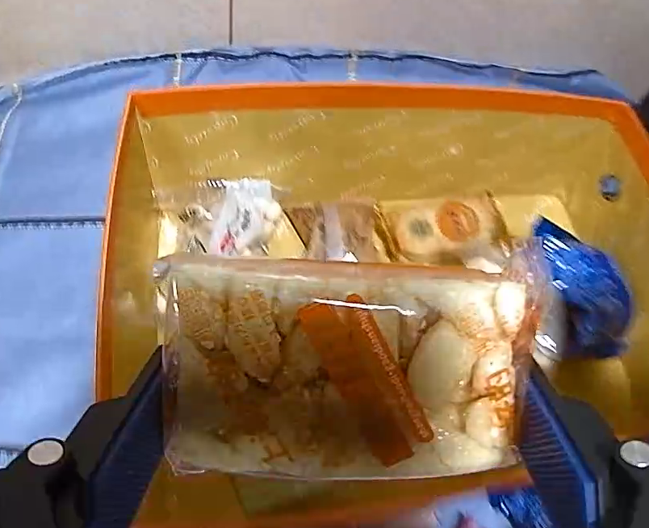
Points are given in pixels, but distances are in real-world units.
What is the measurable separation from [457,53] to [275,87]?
0.226m

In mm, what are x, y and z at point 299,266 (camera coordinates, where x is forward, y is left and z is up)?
(98, 5, -1)

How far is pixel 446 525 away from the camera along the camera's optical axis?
23.8 centimetres

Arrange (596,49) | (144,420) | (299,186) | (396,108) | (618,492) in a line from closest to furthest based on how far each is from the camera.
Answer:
(618,492), (144,420), (396,108), (299,186), (596,49)

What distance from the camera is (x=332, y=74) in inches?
15.87

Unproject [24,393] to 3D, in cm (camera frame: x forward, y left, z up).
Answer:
(26.4, 18.8, -8.4)

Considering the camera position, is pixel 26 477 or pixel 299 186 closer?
pixel 26 477

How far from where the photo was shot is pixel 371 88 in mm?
267

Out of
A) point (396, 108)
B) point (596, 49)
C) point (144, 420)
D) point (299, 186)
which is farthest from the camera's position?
point (596, 49)

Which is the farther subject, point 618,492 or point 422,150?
point 422,150

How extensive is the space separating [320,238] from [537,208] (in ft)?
0.628

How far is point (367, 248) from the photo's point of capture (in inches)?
12.54

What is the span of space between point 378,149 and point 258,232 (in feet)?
0.307

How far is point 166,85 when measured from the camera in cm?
38.4

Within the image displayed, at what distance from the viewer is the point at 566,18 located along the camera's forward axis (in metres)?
0.365

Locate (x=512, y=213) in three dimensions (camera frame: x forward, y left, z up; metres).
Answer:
(0.376, -0.150, 0.039)

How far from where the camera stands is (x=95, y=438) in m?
0.076

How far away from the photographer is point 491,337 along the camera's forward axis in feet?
0.304

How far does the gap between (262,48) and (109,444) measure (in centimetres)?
37.9

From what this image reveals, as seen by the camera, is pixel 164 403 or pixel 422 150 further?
pixel 422 150

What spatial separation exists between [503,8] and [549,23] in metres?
0.050

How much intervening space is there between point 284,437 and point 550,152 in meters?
0.321

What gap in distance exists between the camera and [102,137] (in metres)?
0.361
